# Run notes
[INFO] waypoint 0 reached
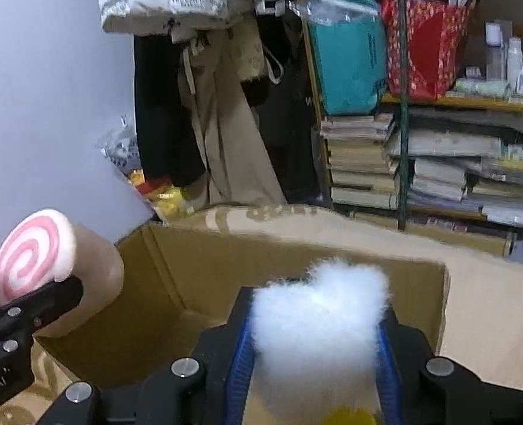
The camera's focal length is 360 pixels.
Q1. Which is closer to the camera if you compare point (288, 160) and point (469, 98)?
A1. Point (469, 98).

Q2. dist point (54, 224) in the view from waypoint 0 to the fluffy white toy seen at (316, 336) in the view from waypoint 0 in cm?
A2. 15.4 centimetres.

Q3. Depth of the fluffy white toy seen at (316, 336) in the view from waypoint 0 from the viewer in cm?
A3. 9.7 centimetres.

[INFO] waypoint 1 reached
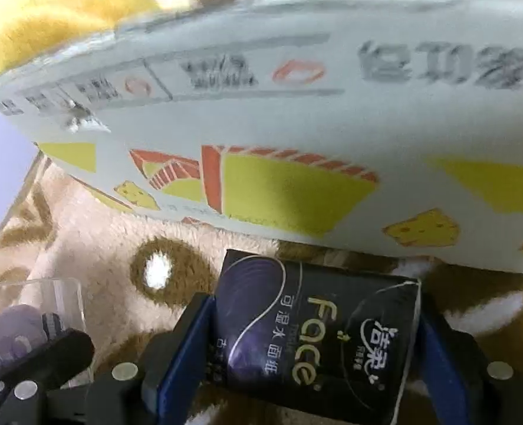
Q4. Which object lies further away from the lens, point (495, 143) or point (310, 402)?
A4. Point (310, 402).

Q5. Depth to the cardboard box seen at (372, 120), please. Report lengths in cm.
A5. 6.8 centimetres.

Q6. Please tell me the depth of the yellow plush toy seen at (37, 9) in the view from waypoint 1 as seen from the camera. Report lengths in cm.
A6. 7.5 centimetres.

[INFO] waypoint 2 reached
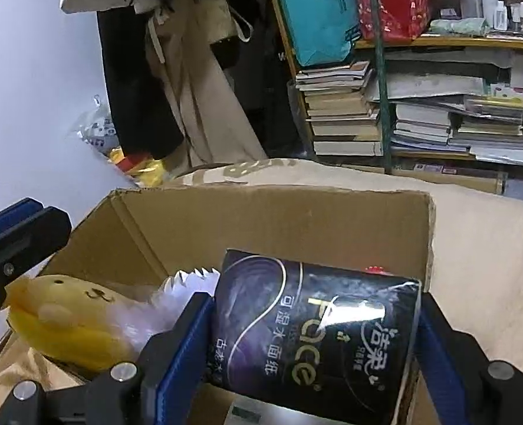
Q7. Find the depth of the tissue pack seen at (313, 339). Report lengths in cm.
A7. 10.0 centimetres.

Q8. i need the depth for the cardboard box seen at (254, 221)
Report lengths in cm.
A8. 24.0 centimetres.

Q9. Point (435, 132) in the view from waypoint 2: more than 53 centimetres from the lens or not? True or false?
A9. True.

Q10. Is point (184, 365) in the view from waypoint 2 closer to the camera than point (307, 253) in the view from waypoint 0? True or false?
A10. True.

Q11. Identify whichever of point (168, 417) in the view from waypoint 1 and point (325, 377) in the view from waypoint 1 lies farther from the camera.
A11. Point (325, 377) in the view from waypoint 1.

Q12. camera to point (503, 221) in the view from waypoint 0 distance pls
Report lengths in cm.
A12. 82.8 centimetres.

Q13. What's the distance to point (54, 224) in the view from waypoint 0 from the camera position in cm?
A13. 17.6 centimetres.

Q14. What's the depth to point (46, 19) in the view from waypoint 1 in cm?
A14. 7.8 centimetres.

